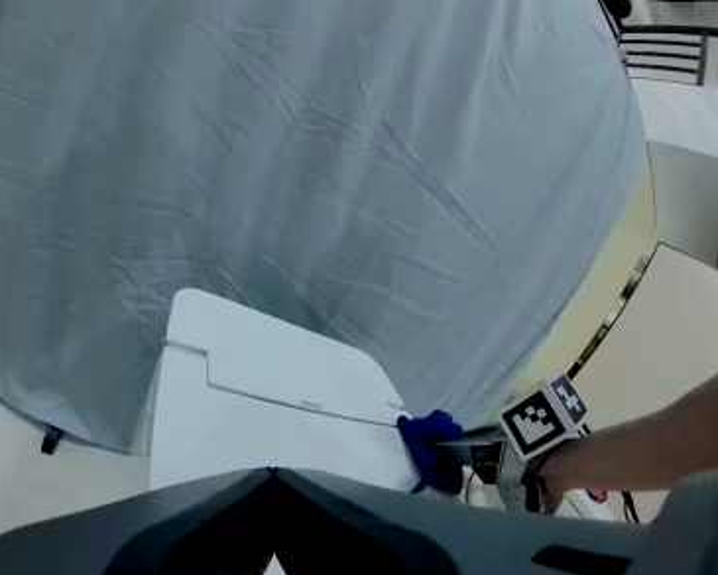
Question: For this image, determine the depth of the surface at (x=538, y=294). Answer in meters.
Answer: 0.951 m

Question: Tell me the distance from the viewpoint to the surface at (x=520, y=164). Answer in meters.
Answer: 0.693 m

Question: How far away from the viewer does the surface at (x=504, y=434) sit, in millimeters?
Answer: 330 mm

